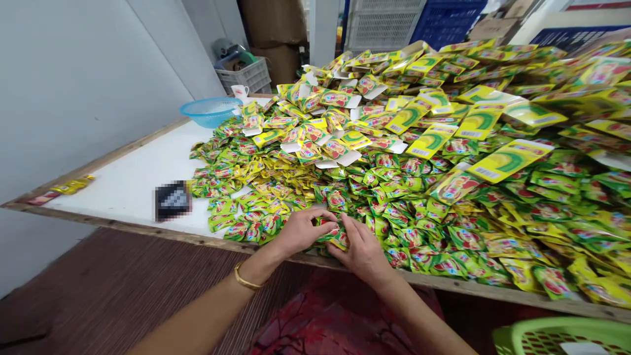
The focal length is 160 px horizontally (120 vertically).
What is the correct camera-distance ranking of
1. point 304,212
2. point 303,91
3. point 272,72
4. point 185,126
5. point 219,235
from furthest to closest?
1. point 272,72
2. point 185,126
3. point 303,91
4. point 219,235
5. point 304,212

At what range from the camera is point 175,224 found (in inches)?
15.17

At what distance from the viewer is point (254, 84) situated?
5.212 feet

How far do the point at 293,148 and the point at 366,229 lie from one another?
0.978 feet

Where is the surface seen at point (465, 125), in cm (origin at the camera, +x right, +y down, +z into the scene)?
(36.8, -16.7, 36.8)

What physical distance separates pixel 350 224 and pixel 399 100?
47.7cm

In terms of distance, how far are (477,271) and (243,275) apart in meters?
0.413

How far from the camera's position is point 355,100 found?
0.483 metres

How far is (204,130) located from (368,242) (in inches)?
36.10

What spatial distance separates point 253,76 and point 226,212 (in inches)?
71.66

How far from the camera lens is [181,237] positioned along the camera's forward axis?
33.8cm

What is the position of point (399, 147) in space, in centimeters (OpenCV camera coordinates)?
(23.2, -10.7, 40.4)

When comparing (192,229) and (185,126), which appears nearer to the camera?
(192,229)

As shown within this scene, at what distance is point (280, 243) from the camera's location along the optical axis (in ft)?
0.763

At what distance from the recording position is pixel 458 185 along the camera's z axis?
33.8 cm

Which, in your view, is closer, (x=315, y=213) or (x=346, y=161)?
(x=315, y=213)

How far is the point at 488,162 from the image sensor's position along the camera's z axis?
316 millimetres

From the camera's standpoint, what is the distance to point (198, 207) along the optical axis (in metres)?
0.418

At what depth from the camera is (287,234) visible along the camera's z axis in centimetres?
23.8

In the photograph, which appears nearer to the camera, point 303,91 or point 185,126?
point 303,91

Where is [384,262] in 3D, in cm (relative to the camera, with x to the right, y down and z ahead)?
(11.6, 17.6, 24.4)

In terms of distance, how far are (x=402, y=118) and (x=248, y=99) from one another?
41.67 inches

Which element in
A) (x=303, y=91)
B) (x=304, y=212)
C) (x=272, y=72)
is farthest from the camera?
(x=272, y=72)
